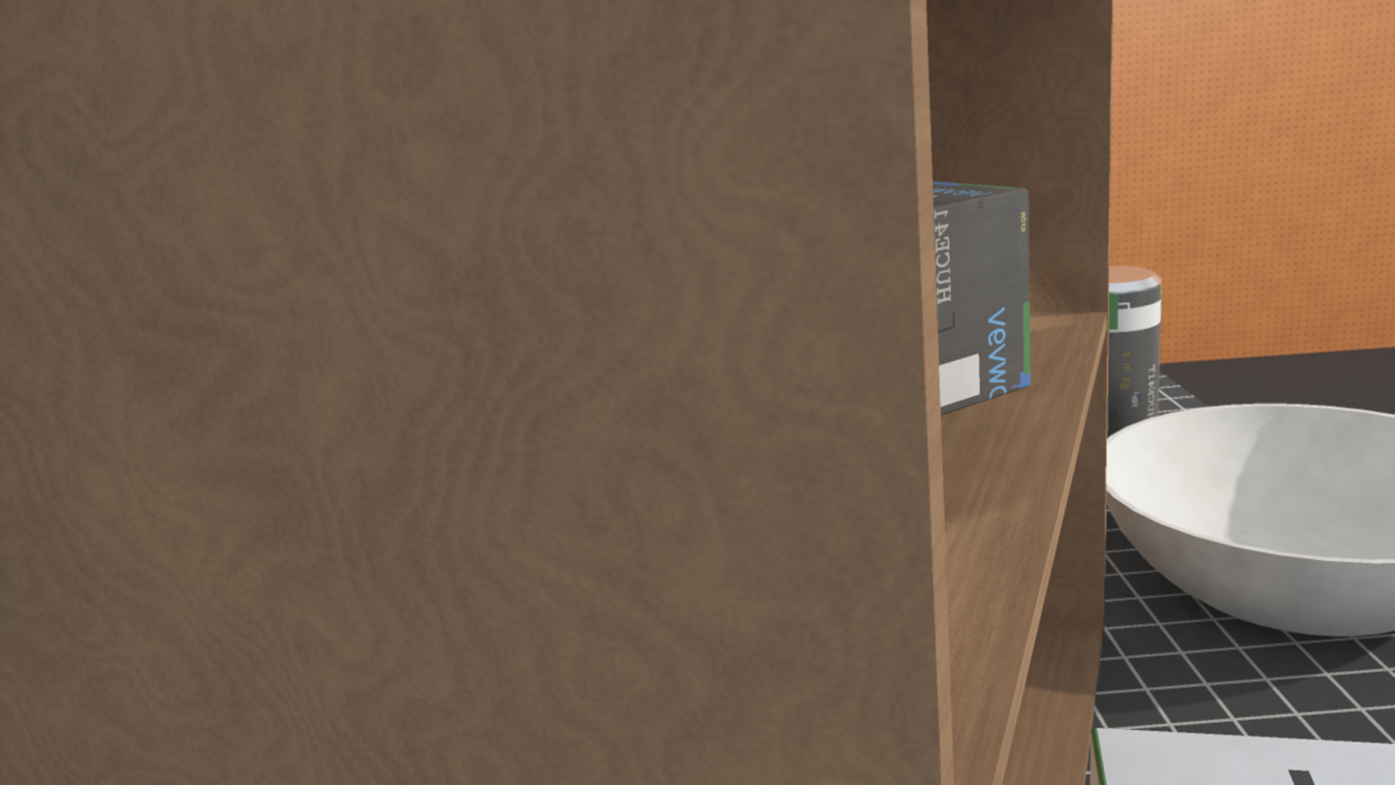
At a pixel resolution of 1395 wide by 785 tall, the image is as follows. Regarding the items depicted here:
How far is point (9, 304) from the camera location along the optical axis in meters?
0.18

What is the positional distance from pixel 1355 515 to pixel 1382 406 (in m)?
2.48

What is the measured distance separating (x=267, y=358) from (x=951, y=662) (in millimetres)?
142

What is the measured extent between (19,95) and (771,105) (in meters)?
0.12

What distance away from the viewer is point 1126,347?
0.61m

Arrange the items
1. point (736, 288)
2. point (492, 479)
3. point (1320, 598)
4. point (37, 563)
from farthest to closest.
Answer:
point (1320, 598)
point (37, 563)
point (492, 479)
point (736, 288)

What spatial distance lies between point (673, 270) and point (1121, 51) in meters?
3.12

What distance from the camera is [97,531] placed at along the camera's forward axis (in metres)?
0.19

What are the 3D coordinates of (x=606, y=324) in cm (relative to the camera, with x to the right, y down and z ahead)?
(-1.1, -0.9, 13.5)

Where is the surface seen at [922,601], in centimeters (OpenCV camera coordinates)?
(2.7, 2.5, 13.0)

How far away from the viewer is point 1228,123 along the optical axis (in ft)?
9.59

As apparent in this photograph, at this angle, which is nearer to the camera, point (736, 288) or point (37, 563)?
point (736, 288)

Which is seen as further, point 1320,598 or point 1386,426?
point 1386,426

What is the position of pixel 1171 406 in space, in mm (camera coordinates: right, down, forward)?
(344, 10, 788)

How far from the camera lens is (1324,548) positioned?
560 mm

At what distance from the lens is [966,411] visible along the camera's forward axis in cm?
35.8

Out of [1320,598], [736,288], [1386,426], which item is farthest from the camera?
[1386,426]

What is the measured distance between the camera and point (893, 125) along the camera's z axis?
114 mm

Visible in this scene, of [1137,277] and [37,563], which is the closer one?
[37,563]

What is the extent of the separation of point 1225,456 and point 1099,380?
0.600ft

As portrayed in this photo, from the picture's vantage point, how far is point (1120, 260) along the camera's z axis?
3.06 metres

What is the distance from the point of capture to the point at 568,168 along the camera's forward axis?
0.13 metres

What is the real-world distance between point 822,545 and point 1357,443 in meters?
0.56
